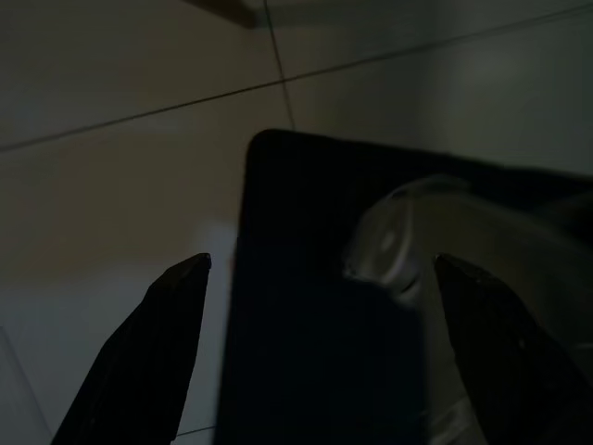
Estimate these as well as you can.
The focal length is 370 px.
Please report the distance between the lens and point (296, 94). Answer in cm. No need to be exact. Close to 56 cm.
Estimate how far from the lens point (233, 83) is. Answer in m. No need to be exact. Around 0.55 m.
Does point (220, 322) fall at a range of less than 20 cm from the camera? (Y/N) N.
